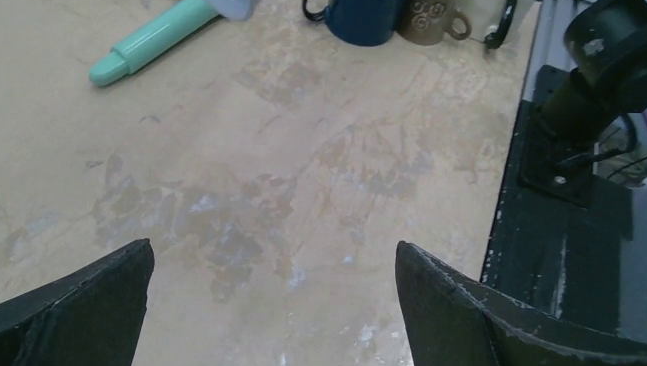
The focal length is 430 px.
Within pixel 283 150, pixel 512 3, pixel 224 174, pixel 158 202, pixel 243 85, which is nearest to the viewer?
pixel 158 202

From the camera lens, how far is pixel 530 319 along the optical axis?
84 mm

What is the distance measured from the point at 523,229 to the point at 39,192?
428mm

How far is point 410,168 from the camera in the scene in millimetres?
428

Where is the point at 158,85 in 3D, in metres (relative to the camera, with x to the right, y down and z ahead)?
(-0.170, -0.101, 0.432)

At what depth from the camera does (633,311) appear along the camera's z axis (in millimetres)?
374

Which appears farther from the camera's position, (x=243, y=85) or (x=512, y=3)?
(x=512, y=3)

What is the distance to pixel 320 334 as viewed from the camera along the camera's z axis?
0.324 meters

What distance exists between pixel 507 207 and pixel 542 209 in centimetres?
3.4

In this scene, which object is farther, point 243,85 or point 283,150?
point 243,85

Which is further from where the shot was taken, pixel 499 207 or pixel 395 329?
pixel 499 207

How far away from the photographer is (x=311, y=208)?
0.384 metres

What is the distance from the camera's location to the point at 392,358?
0.324m

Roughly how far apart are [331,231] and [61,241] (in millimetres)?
219

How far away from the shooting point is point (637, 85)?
0.376 m

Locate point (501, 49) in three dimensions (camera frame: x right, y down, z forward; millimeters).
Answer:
(229, -172, 565)

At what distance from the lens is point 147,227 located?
1.131ft

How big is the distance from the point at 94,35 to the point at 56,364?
18.46 inches

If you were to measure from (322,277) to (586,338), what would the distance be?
0.284 meters

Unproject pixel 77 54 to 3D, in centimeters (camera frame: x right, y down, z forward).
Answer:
(-26.1, -13.6, 43.6)

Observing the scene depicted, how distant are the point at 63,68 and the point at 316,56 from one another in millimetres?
271

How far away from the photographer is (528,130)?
0.477 m

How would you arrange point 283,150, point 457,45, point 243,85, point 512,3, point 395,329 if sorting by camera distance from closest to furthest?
point 395,329 < point 283,150 < point 243,85 < point 512,3 < point 457,45
